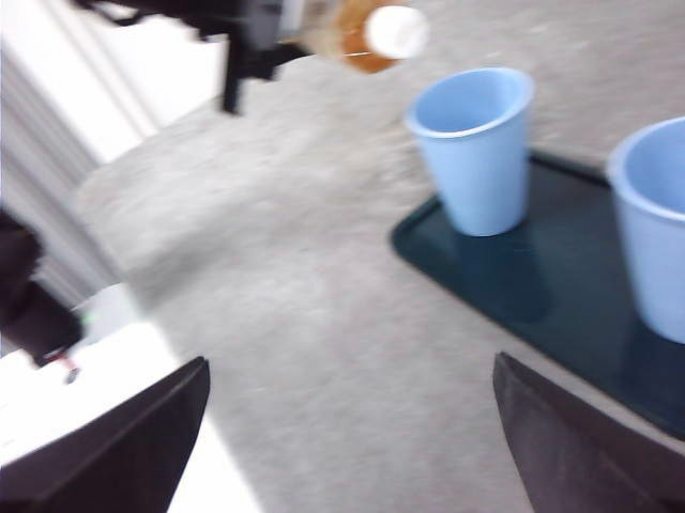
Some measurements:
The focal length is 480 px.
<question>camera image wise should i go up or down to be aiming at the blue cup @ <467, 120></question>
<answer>Up.</answer>
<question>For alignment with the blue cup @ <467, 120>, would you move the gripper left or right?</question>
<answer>Right.</answer>
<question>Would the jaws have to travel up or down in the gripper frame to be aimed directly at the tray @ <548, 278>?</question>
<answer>Down.</answer>
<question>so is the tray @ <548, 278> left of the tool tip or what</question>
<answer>Nope.</answer>
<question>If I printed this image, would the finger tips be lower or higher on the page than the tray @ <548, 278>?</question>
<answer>Lower.</answer>
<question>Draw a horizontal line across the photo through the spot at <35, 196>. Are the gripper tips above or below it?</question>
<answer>Below.</answer>
